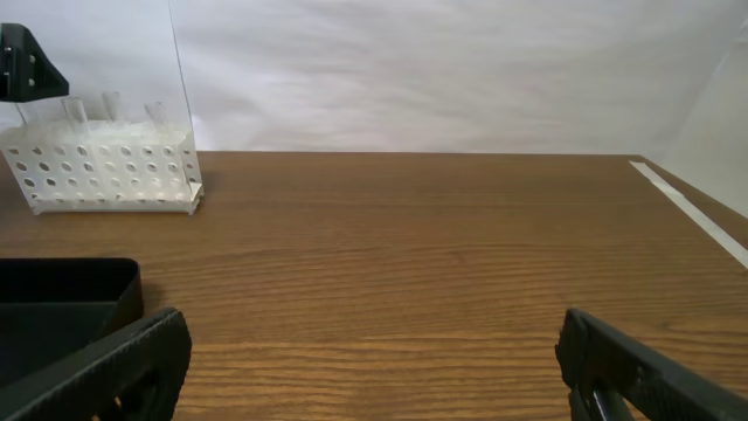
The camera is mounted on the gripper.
fingertips to the black tray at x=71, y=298 along approach axis (metres) ... 0.143
the black tray left-right relation to gripper ... left
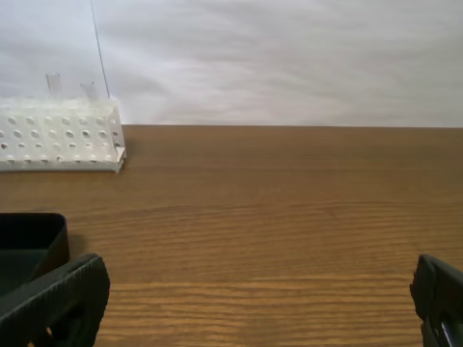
fingertips to the black tray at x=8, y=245 along approach axis (metres) ... 0.143
the black tray left-right relation to gripper ... left
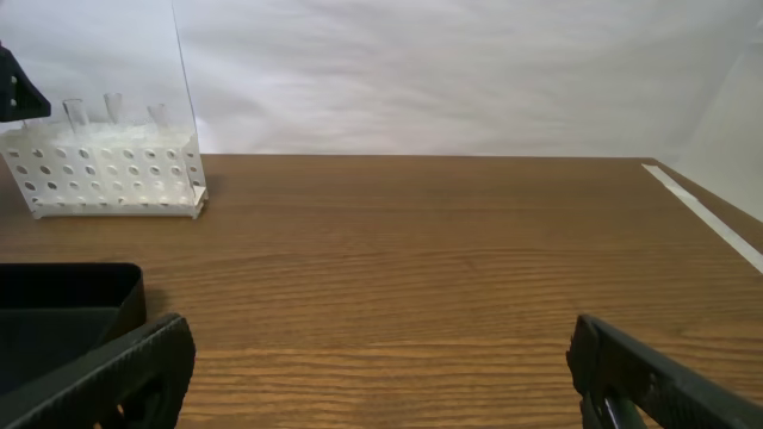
fingertips to the black tray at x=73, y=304 along approach axis (metres) ... 0.143
the black tray left-right relation to gripper ... left
